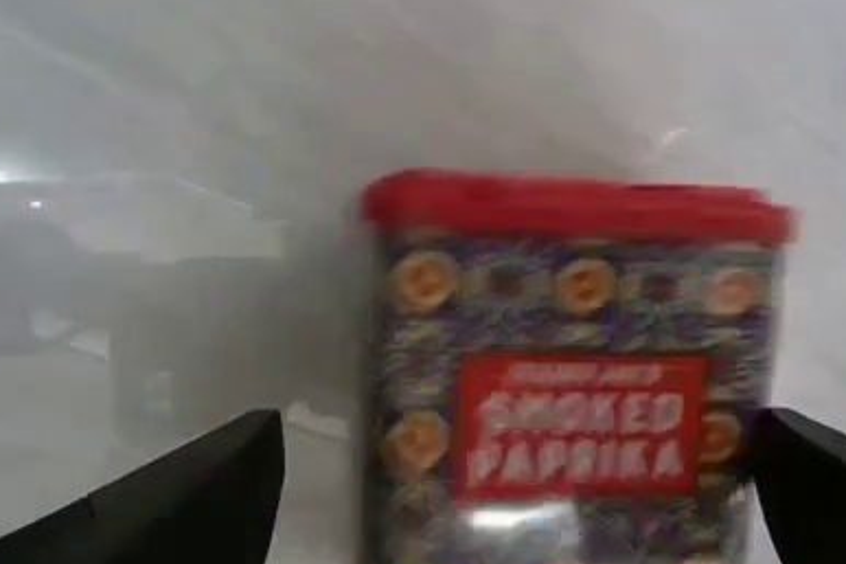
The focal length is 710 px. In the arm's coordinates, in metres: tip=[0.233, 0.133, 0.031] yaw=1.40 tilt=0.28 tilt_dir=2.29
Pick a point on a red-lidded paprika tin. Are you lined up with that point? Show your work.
Red-lidded paprika tin: pixel (570, 297)
Where the gripper would land: (526, 446)
Offset right in the picture ≈ 0.003 m
Offset up in the picture ≈ 0.024 m
Picture right, in the arm's axes = (cos(yaw), sin(yaw)) = (cos(1.40), sin(1.40)) = (0.170, 0.985)
Picture up, in the arm's axes = (-sin(yaw), cos(yaw)) = (-0.985, 0.170)
Move = offset right * picture right + offset up * picture up = 0.003 * (0.170, 0.985) + 0.024 * (-0.985, 0.170) = (-0.023, 0.007) m
Target = tip + move = (0.233, 0.133) + (-0.023, 0.007) = (0.210, 0.140) m
Distance to move = sqrt((-0.023)^2 + 0.007^2) = 0.024 m
Lined up (within 0.02 m)? 0.024 >= 0.02, so no
